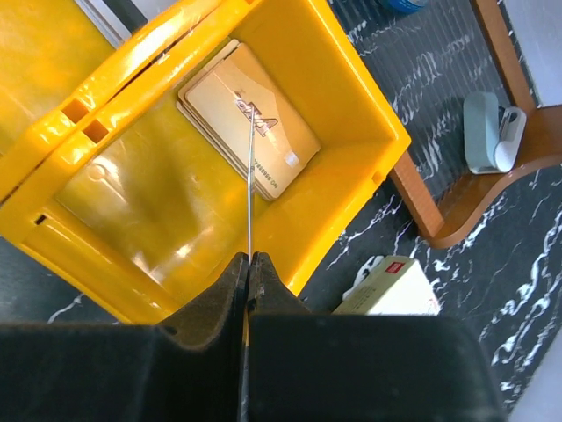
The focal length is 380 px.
**Question:** distance from camera to the point at (430, 32) (centimeters)? A rough figure will do.
**Answer:** 33

**Question:** distance from camera to the point at (261, 214) (centimeters)? A rough figure will do.
**Answer:** 26

**Question:** distance from camera to the point at (0, 75) (centimeters)? A rough figure will do.
**Answer:** 18

**Question:** distance from camera to the point at (473, 398) (centimeters)? A rough figure will do.
**Answer:** 3

**Question:** distance from camera to the point at (6, 262) (centimeters)? A rough figure will do.
**Answer:** 19

**Question:** distance from camera to the point at (442, 191) (centimeters)? A rough figure will do.
**Answer:** 35

**Question:** Is the point at (198, 68) less than 10 centimetres out from the lens? Answer yes or no.
**Answer:** no

**Question:** What's the straight distance from the point at (0, 75) over to the point at (261, 214) (centimeters)? A rough figure will do.
**Answer:** 16

